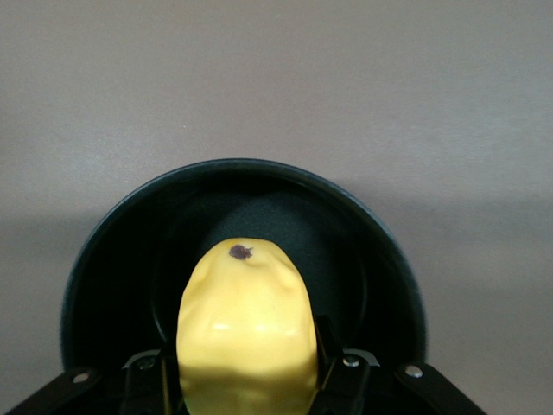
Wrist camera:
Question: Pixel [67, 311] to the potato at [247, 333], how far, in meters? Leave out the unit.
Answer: 0.107

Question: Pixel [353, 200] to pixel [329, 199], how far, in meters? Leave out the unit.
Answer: 0.016

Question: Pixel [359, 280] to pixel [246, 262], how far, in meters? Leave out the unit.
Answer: 0.137

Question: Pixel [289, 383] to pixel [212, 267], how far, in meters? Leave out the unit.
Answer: 0.045

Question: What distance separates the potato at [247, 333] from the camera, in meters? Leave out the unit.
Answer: 0.102

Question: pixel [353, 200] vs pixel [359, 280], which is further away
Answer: pixel [359, 280]

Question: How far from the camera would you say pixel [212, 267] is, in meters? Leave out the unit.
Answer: 0.116

